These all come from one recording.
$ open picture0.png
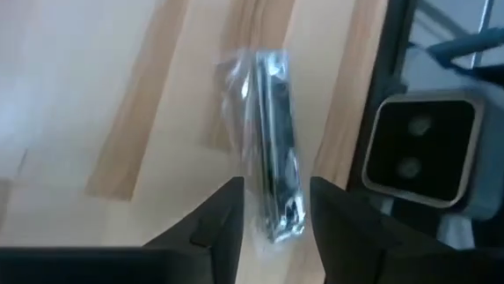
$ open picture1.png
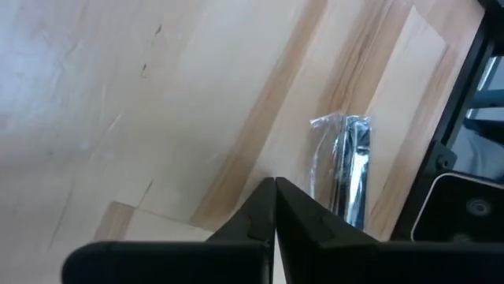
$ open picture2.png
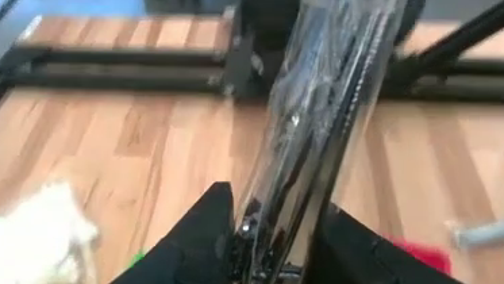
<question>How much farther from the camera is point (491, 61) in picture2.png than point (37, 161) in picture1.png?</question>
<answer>51.2 centimeters</answer>
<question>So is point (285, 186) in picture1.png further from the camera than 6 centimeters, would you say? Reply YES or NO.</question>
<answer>YES</answer>
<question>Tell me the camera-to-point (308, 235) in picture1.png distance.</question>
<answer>6.2 centimeters</answer>
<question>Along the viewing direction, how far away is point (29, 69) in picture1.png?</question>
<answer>6.2 centimeters</answer>
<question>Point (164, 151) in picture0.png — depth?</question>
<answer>10.8 centimeters</answer>
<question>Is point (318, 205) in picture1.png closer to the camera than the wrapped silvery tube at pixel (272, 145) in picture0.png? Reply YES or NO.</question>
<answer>YES</answer>
